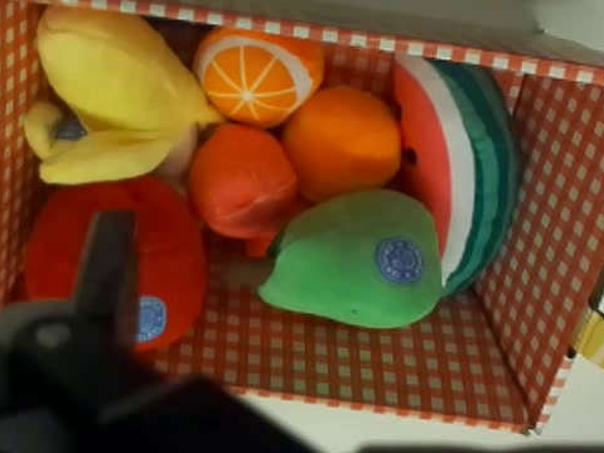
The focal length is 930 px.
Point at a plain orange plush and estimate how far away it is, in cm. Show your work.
Position in the image: (343, 141)
Opposite edges: (288, 154), (399, 126)
Size in pixels = √((399 − 288)² + (154 − 126)²) = 114 px
Physical size ≈ 5.1 cm
Depth = focal length × physical size ÷ size in pixels = 930 × 5.1 ÷ 114 = 41.6 cm
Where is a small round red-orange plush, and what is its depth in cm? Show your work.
Position in the image: (241, 177)
Opposite edges: (209, 229), (275, 137)
Size in pixels = √((275 − 209)² + (229 − 137)²) = 113 px
Physical size ≈ 5.0 cm
Depth = focal length × physical size ÷ size in pixels = 930 × 5.0 ÷ 113 = 41.2 cm
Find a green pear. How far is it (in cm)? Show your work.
Position in the image: (365, 259)
Opposite edges: (278, 235), (441, 275)
Size in pixels = √((441 − 278)² + (275 − 235)²) = 168 px
Physical size ≈ 7.2 cm
Depth = focal length × physical size ÷ size in pixels = 930 × 7.2 ÷ 168 = 39.9 cm
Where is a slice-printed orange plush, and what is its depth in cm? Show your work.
Position in the image: (259, 75)
Opposite edges: (193, 69), (316, 89)
Size in pixels = √((316 − 193)² + (89 − 69)²) = 125 px
Physical size ≈ 5.5 cm
Depth = focal length × physical size ÷ size in pixels = 930 × 5.5 ÷ 125 = 40.9 cm
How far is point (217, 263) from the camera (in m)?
0.465
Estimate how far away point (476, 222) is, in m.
0.409
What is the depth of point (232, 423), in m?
0.092
